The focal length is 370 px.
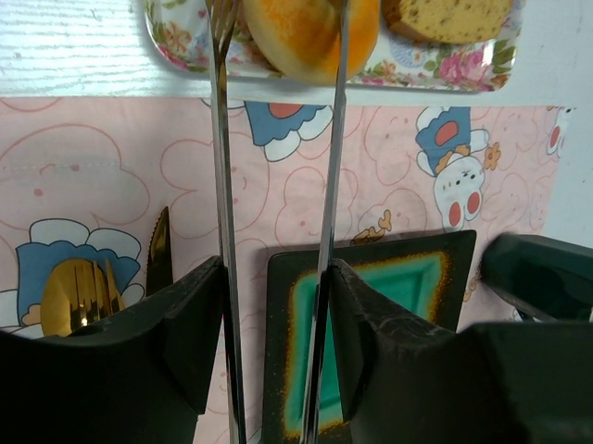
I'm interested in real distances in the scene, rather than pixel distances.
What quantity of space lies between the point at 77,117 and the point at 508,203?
0.391 m

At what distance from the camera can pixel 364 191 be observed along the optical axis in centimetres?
28.8

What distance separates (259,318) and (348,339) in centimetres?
18.7

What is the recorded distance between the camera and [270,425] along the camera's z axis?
28.6cm

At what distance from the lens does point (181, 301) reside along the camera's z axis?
0.316 ft

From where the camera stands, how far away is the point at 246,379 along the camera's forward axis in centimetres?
28.6

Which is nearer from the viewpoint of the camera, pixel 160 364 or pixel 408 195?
pixel 160 364

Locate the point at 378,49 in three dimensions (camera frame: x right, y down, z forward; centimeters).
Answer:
(6.3, -12.5, 25.7)

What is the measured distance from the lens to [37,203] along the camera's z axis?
7.47 inches

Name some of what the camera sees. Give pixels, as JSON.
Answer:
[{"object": "ring bun", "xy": [301, 32]}]

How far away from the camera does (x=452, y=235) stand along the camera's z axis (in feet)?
1.038

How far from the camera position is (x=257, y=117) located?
0.232m

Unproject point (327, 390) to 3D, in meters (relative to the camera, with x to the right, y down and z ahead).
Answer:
(0.034, 0.147, 0.321)

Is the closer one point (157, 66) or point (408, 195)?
point (157, 66)

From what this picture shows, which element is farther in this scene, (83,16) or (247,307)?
(247,307)

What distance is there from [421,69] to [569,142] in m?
0.252

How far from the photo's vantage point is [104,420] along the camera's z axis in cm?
6.1

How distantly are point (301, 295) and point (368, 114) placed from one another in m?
0.144
